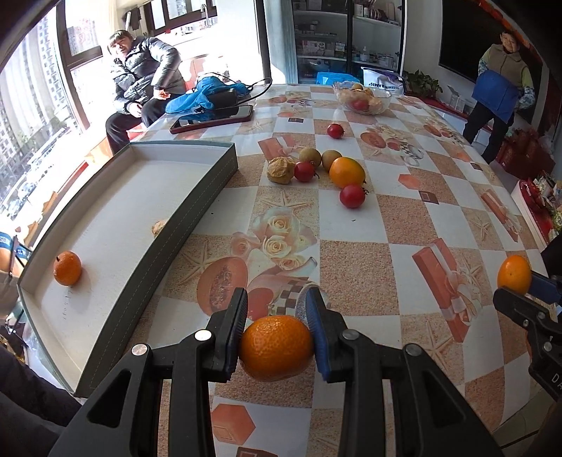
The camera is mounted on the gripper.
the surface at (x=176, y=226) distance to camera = 6.6 in.
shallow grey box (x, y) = (x=197, y=204)
